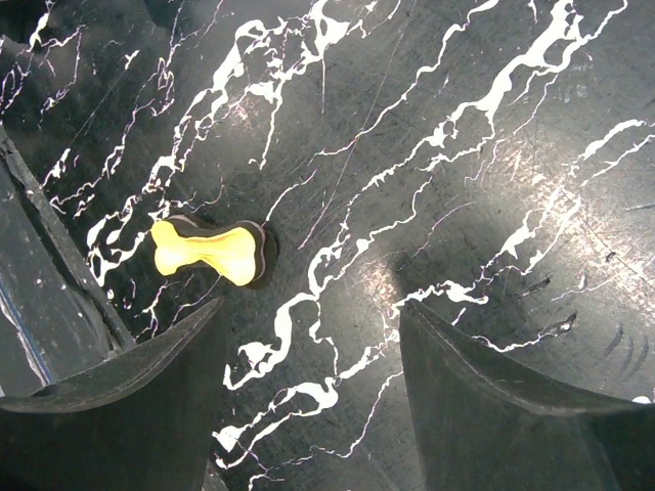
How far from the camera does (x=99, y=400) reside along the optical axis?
6.4cm

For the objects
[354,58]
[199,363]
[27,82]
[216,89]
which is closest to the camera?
[199,363]

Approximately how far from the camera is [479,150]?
0.735 ft

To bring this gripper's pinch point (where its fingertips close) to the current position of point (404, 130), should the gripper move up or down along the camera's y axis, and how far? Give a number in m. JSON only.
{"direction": "up", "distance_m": 0.080}

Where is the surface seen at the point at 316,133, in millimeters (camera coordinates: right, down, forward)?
(-6, -65, 257)

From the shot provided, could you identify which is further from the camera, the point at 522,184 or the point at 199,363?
the point at 522,184

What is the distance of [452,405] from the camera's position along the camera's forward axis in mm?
90

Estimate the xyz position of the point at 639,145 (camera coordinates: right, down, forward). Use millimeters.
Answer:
(139, -44, 199)

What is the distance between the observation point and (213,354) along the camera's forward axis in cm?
12.5

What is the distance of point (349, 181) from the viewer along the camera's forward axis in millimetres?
250

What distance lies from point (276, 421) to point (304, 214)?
12.9 cm

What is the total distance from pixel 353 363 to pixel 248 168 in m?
0.134

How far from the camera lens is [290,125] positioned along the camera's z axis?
26.3 cm

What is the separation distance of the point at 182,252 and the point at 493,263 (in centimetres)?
17.5

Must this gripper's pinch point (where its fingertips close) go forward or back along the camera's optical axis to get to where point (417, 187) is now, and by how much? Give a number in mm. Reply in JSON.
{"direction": "forward", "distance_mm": 87}

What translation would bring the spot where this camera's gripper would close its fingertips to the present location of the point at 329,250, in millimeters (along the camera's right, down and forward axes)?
(11, -16, 107)

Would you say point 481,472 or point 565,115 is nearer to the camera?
point 481,472

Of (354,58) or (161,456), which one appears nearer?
(161,456)

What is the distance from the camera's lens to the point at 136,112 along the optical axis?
1.012 ft

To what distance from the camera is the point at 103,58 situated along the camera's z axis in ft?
1.046

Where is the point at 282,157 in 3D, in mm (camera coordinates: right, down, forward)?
(-27, -53, 266)

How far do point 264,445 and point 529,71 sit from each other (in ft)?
0.844

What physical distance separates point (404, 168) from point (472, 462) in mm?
179

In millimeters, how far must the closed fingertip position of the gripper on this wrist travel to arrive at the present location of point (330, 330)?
113

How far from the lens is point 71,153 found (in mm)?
334

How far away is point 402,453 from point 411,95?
0.194 m

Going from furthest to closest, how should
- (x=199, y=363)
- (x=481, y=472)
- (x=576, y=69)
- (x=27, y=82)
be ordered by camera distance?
(x=27, y=82) > (x=576, y=69) > (x=199, y=363) > (x=481, y=472)
